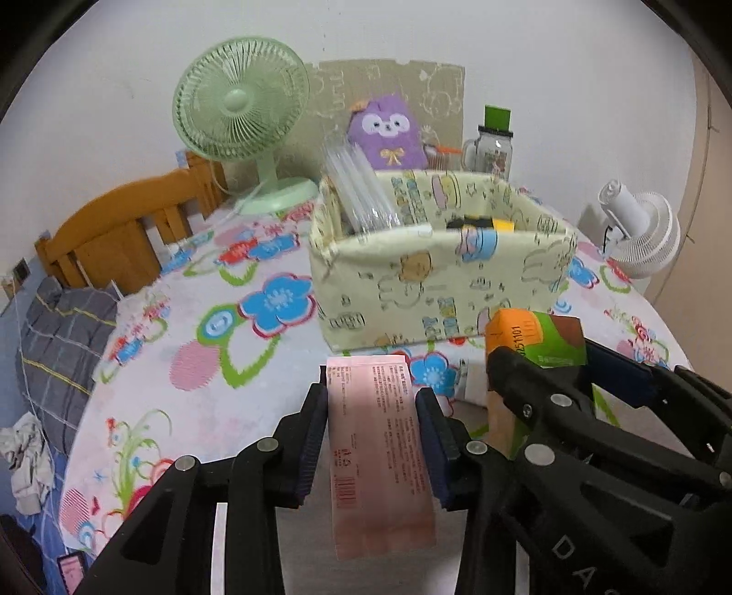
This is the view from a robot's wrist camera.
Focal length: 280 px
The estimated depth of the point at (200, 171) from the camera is 48.2 centimetres.
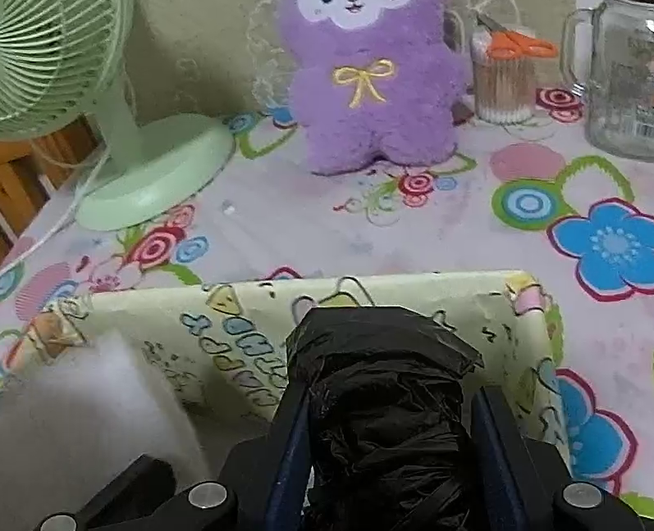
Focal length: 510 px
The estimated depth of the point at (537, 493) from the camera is 7.4 centimetres.
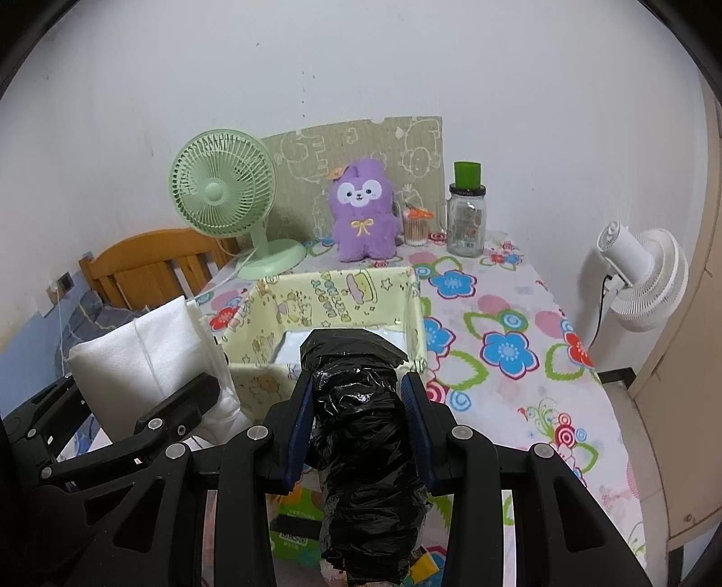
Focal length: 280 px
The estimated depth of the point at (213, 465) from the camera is 6.4 centimetres.
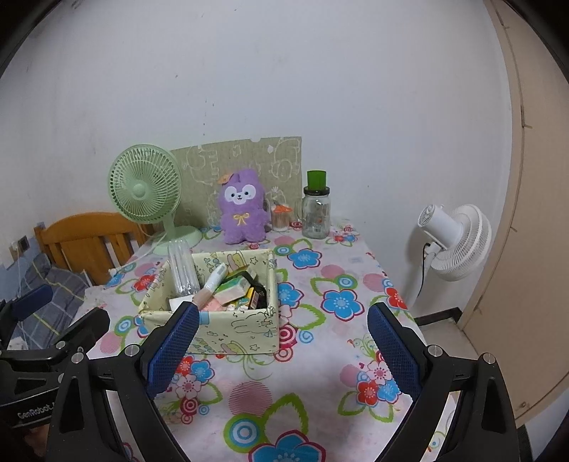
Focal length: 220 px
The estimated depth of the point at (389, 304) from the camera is 37.0 centimetres.
